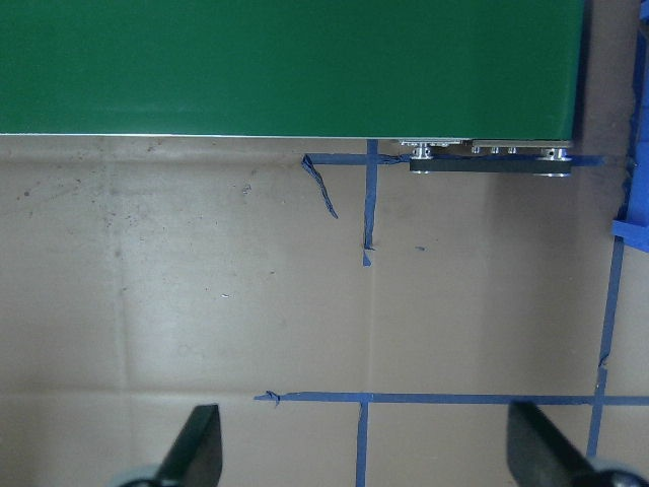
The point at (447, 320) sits 18 inches from the camera.
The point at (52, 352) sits 19 inches from the camera.
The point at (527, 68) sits 14 inches from the camera.
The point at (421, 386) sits 19 inches from the camera.
